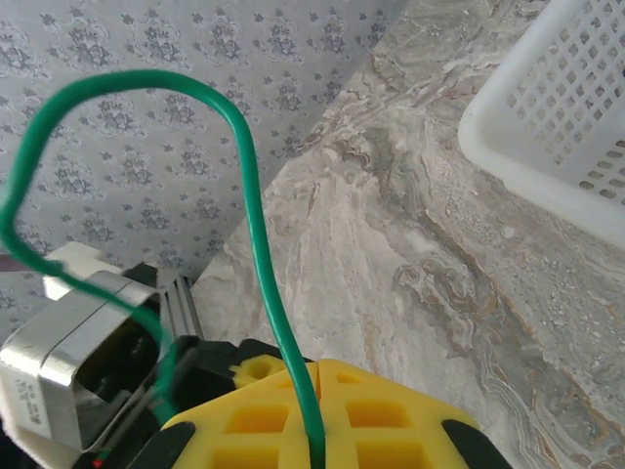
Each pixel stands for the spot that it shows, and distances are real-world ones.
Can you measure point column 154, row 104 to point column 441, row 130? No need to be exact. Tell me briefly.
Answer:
roughly 393 mm
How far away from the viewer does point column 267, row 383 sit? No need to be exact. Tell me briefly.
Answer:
Maybe 79 mm.
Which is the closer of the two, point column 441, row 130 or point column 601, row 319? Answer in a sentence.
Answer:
That would be point column 601, row 319.
